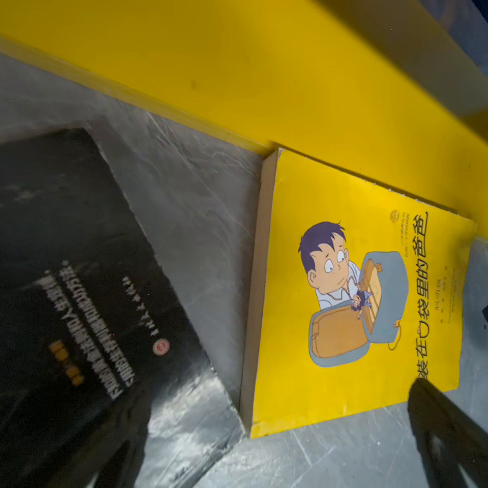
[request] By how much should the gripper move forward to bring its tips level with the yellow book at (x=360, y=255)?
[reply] 4.0in
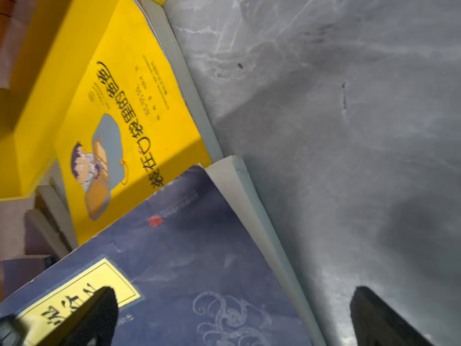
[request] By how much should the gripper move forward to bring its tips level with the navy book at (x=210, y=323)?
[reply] 0.8in
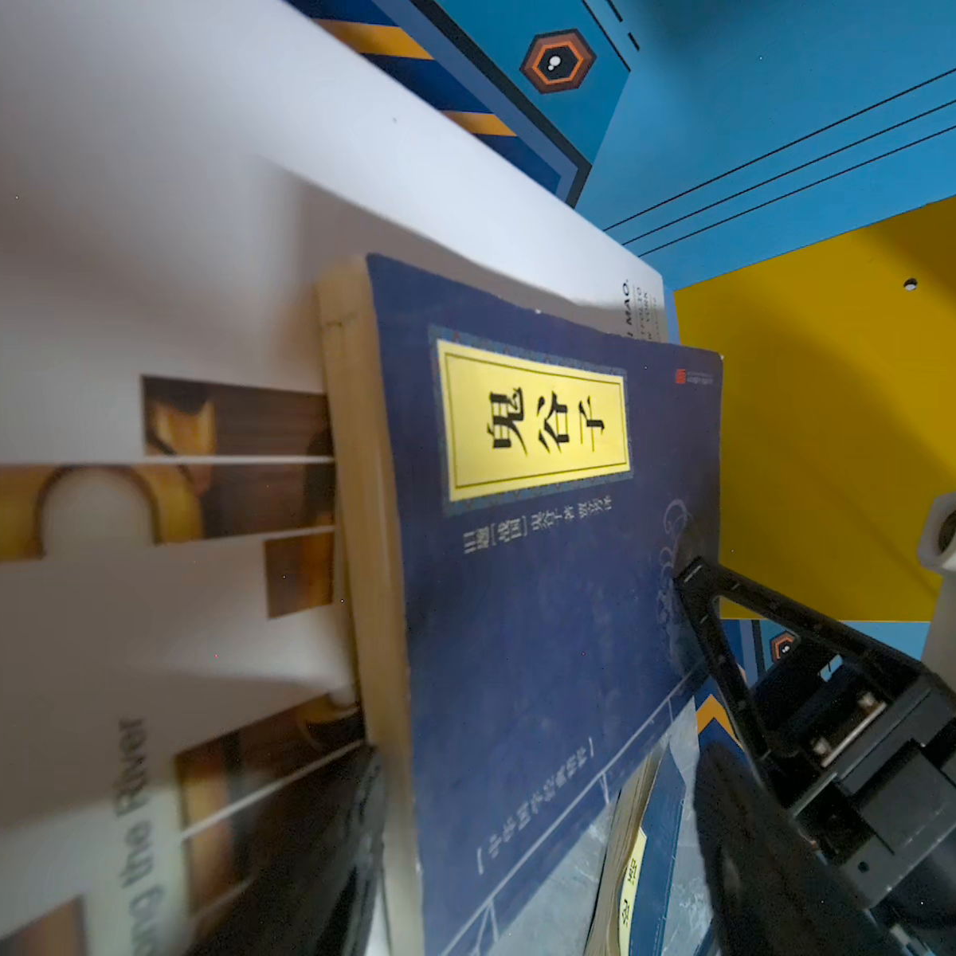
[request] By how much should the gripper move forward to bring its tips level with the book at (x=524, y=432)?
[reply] 2.2in
